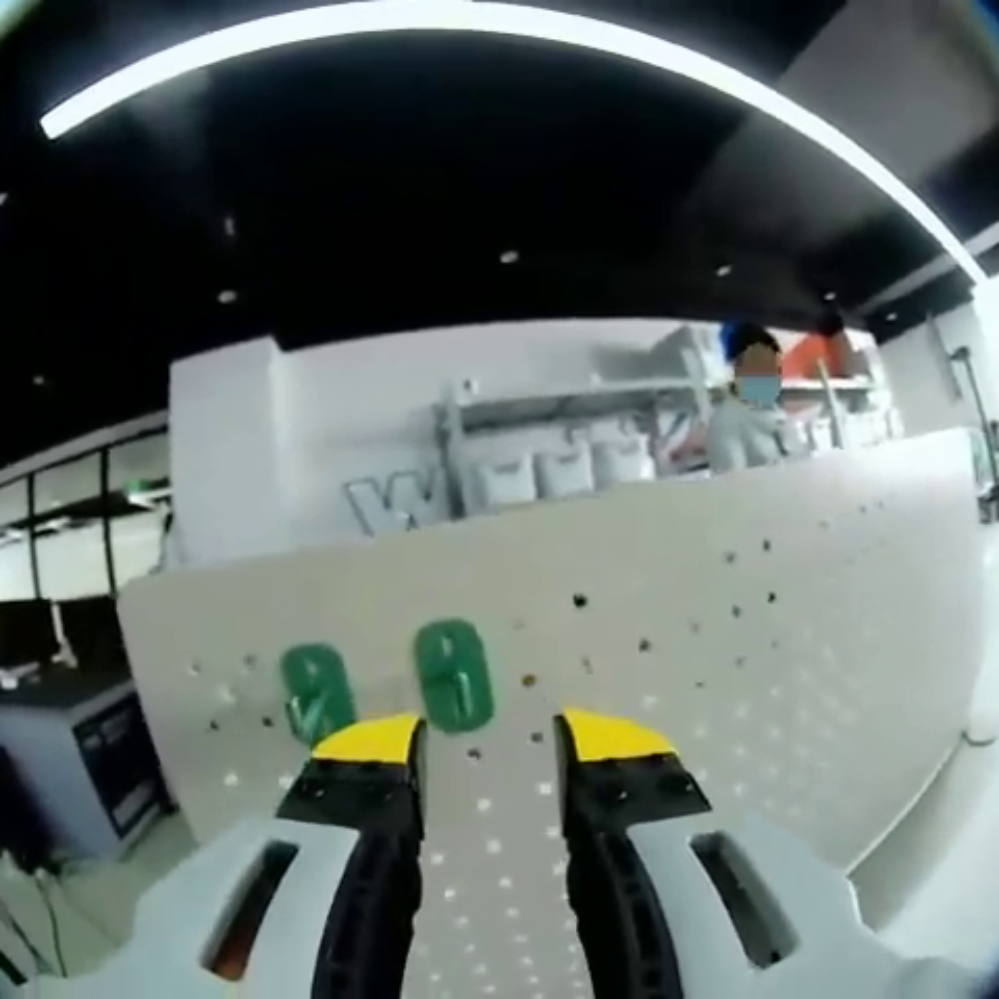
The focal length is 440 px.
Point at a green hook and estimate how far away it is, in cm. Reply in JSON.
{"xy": [454, 673], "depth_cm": 15.5}
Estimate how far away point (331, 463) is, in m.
2.549
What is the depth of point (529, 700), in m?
0.159
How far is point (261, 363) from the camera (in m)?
2.282
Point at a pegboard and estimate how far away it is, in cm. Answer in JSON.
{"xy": [748, 627], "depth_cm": 17.7}
